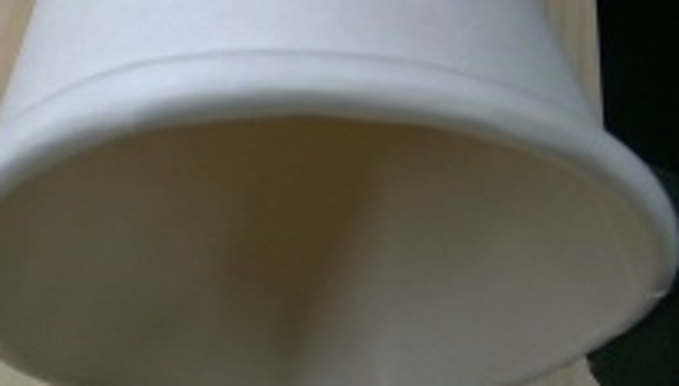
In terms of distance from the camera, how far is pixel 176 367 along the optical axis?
9.8cm

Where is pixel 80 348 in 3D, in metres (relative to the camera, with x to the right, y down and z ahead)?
(-0.033, 0.020, 0.090)

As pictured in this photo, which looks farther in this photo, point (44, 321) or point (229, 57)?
point (44, 321)

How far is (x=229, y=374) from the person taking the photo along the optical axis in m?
0.101

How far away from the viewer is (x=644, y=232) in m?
0.071

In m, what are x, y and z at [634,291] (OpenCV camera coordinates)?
(0.029, 0.010, 0.079)

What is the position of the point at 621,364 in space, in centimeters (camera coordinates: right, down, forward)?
(3.1, 1.9, 9.0)

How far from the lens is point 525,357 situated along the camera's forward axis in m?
0.091

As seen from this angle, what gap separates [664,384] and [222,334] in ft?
0.175

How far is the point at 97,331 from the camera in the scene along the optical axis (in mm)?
92

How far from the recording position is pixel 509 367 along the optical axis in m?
0.093

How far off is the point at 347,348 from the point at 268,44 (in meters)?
0.060

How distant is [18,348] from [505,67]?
64mm

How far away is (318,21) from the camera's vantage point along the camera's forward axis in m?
0.055

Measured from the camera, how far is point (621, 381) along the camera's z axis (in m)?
0.090

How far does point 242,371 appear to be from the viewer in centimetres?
10.2

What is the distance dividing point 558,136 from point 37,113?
4.1 centimetres

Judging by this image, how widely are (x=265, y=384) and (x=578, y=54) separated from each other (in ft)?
0.420
